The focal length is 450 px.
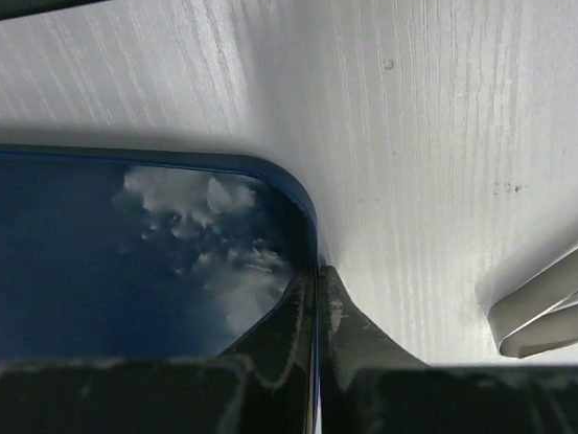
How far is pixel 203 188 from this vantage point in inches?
5.38

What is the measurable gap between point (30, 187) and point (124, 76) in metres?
0.049

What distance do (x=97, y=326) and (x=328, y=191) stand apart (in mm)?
104

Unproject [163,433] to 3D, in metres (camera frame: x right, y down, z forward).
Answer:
(-0.009, 0.015, 0.032)

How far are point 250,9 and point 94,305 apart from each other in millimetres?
118

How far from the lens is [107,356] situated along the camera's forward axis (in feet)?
0.603

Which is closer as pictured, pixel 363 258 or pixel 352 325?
pixel 352 325

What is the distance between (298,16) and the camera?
0.356 ft

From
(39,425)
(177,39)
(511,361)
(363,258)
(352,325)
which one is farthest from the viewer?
(511,361)

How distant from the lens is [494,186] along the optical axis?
0.423 ft

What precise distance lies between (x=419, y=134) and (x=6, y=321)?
0.165 metres

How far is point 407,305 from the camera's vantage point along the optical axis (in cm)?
15.8

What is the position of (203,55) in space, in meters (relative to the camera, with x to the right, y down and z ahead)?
(-0.021, -0.041, 0.116)

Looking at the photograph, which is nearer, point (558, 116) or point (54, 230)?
point (558, 116)

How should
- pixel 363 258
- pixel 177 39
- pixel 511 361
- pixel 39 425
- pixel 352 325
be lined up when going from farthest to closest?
1. pixel 511 361
2. pixel 363 258
3. pixel 177 39
4. pixel 352 325
5. pixel 39 425

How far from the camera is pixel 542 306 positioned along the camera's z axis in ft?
0.462

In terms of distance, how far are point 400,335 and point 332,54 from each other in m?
0.105

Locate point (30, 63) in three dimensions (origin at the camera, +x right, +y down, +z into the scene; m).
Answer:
(-0.066, -0.040, 0.121)

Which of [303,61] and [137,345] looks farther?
[137,345]

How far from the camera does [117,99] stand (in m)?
0.125

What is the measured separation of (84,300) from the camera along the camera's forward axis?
0.549ft

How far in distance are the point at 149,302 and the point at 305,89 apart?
3.77 inches

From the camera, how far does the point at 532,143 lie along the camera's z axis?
0.121 metres
